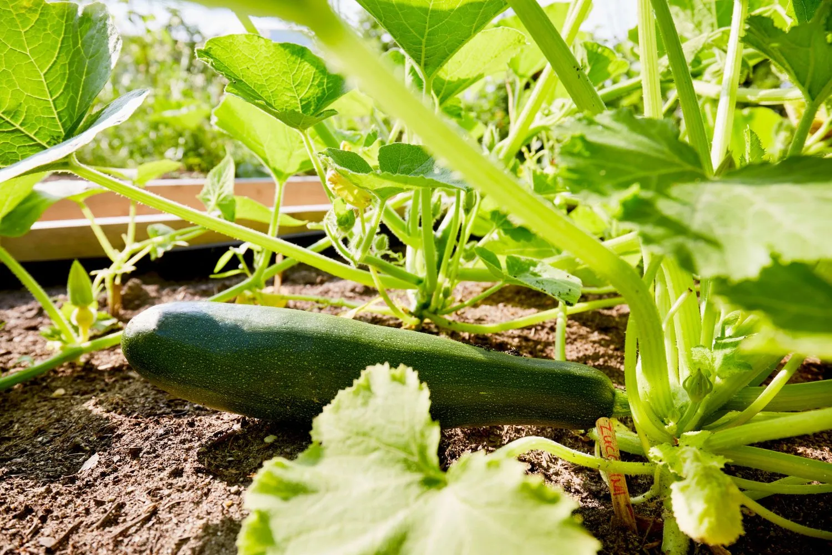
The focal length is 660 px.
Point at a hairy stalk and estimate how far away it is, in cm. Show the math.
Position in the image: (525, 318)
Edges: (427, 317), (623, 300)
Span in the image = √((623 - 427)² + (317 - 300)²) = 197 px
Physical span ≈ 14.2 cm
Depth = focal length × physical span / span in the image = 660 × 14.2 / 197 = 47.6 cm
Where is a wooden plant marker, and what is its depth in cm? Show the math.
Position in the image: (615, 478)
Edges: (602, 418), (633, 531)
Span in the image = √((633 - 602)² + (531 - 418)²) = 117 px
Physical span ≈ 5.6 cm
Depth = focal length × physical span / span in the image = 660 × 5.6 / 117 = 31.6 cm
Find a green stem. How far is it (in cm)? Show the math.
Position in the image: (234, 228)
Edges: (71, 168), (409, 288)
Span in the image = √((409 - 71)² + (288 - 168)²) = 359 px
Physical span ≈ 21.4 cm
Depth = focal length × physical span / span in the image = 660 × 21.4 / 359 = 39.3 cm
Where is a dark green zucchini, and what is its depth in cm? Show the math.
Position in the image: (338, 356)
Edges: (121, 343), (625, 402)
Span in the image = √((625 - 121)² + (402 - 343)²) = 507 px
Physical span ≈ 29.3 cm
Depth = focal length × physical span / span in the image = 660 × 29.3 / 507 = 38.1 cm
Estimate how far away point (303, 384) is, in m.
0.367
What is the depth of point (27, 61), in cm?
37.0
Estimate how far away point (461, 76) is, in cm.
42.6
